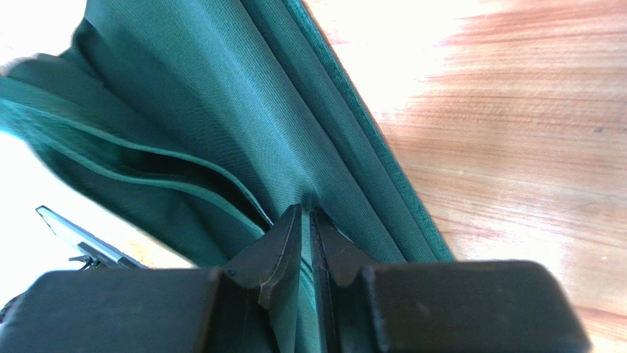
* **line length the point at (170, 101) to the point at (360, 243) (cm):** 11.2
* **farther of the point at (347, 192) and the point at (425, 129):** point at (347, 192)
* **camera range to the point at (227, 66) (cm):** 12.2
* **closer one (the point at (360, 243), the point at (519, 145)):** point at (519, 145)
